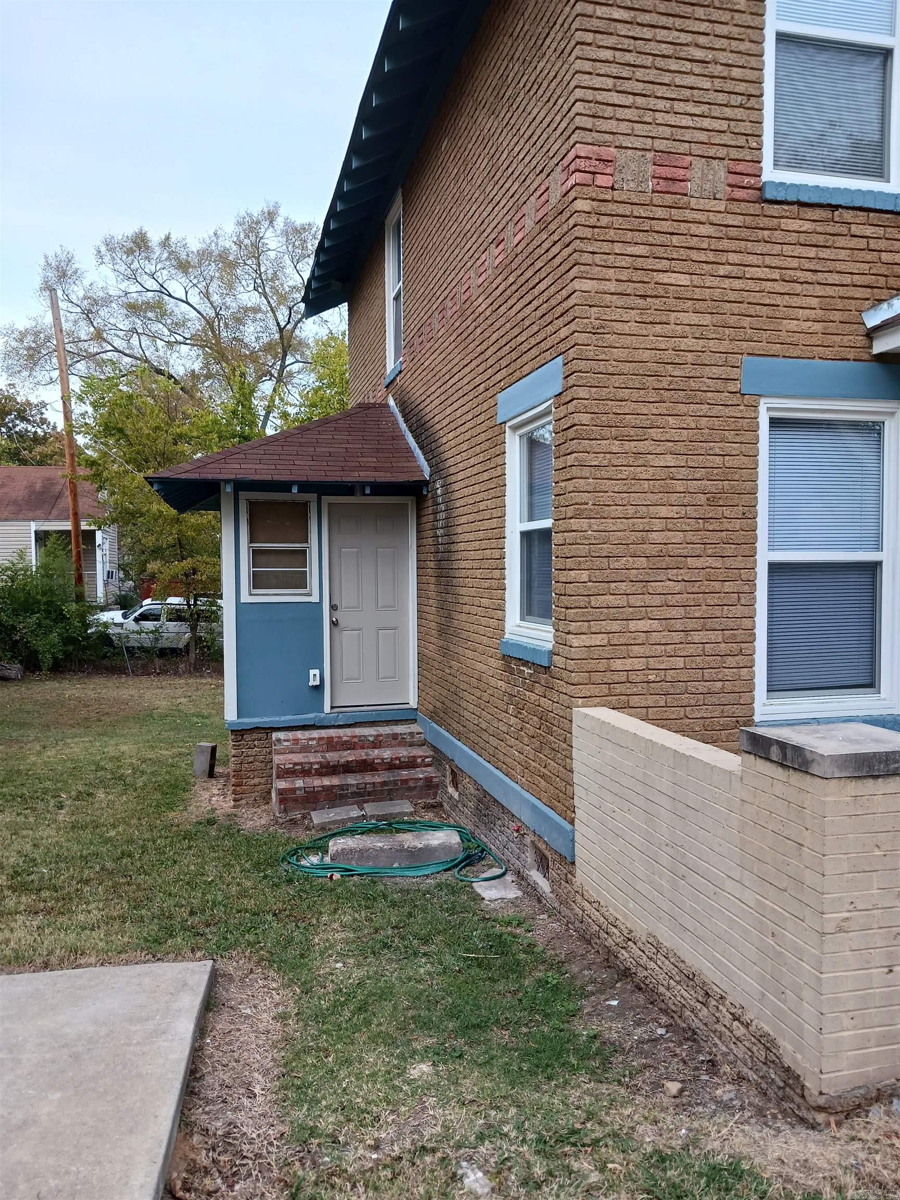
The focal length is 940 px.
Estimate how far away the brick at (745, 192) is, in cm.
532.0
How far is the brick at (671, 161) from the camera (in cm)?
508.5
